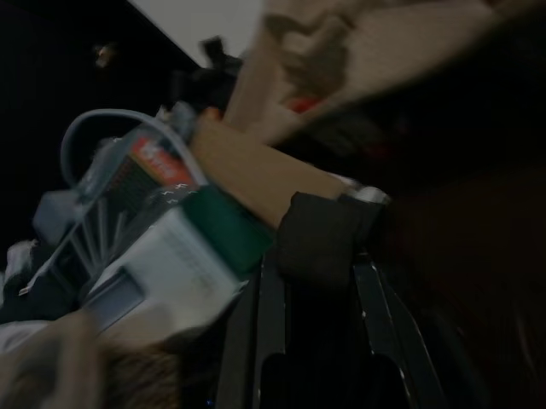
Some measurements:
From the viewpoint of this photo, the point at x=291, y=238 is 9.2 cm away.
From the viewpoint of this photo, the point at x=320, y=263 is 8.6 cm away.
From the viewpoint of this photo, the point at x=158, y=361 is 13.2 cm away.
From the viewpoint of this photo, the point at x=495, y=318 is 12.7 cm away.
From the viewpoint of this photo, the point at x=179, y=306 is 14.2 cm away.
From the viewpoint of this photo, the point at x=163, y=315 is 14.5 cm away.
